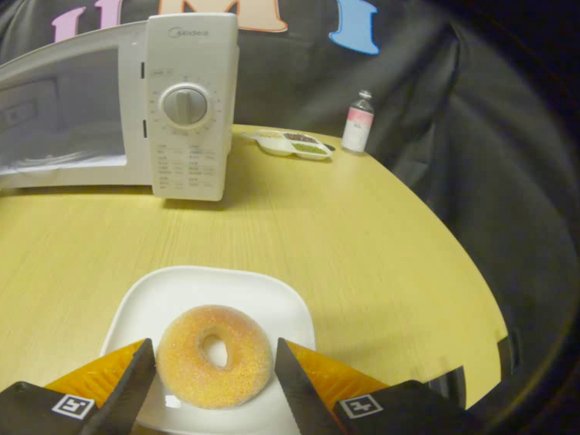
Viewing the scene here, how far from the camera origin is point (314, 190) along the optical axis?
1.255ft

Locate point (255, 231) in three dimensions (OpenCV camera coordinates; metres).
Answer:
(-0.038, 0.017, 0.267)

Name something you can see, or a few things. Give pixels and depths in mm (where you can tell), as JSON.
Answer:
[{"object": "white microwave oven", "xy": [186, 108], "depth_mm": 193}, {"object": "pale wood-grain bench", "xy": [32, 269], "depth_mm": 137}, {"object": "sugar-dusted ring doughnut", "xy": [215, 355]}, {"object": "shallow white divided dish", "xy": [294, 144], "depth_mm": 527}, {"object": "small clear bottle", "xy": [359, 122]}]

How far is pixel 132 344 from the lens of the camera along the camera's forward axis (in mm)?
100

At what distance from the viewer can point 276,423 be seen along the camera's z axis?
0.342ft

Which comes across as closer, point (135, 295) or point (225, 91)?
point (135, 295)

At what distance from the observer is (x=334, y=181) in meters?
0.435

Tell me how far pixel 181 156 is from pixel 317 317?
21.9 centimetres

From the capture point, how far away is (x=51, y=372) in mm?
75

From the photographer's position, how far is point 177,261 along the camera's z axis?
204 millimetres

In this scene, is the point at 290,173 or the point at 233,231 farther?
the point at 290,173

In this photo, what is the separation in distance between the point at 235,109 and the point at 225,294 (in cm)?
62.3

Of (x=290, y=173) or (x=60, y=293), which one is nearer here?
(x=60, y=293)

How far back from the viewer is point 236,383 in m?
0.101

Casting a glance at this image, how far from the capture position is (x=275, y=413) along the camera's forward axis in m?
0.111

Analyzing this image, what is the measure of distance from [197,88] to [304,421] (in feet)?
0.923

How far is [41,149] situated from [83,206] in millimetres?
139

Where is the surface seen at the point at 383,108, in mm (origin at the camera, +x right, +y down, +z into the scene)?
(328, -396, 690)
